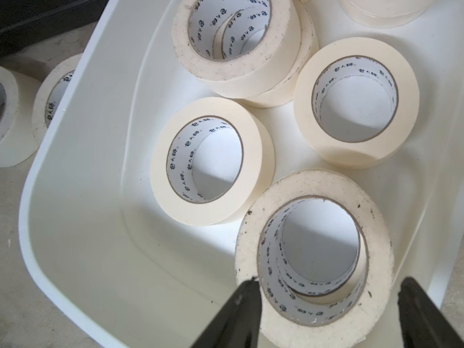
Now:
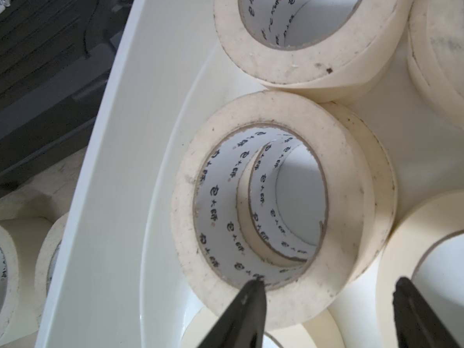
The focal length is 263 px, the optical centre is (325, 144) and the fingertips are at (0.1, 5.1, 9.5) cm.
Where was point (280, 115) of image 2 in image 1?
out of view
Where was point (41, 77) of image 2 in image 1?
out of view
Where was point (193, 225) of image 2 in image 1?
[186, 31]
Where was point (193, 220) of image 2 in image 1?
[187, 28]
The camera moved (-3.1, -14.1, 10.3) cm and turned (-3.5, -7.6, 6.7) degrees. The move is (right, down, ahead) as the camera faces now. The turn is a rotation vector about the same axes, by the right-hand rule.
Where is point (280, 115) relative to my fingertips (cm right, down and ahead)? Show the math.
Same point in image 1: out of view, so can't triangulate
Estimated depth: about 14.0 cm
Right of the camera = (x - centre x) * depth / focal length = (280 - 325) * 14.0 / 263 = -2.4 cm
Down from the camera = (y - centre y) * depth / focal length = (115 - 144) * 14.0 / 263 = -1.5 cm
From the fingertips = (right, down, depth) - fingertips = (-2.4, -1.5, 14.0) - (0.1, 5.1, 9.5) = (-2.5, -6.6, 4.5) cm
Would closing now pinch that exact spot? no
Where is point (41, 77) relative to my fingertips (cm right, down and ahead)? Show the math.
Same point in image 1: out of view, so can't triangulate
Estimated depth: about 20.5 cm
Right of the camera: about -22.3 cm
Down from the camera: about -4.9 cm
From the fingertips = (right, down, depth) - fingertips = (-22.3, -4.9, 20.5) - (0.1, 5.1, 9.5) = (-22.4, -10.0, 11.0) cm
Would closing now pinch that exact spot? no
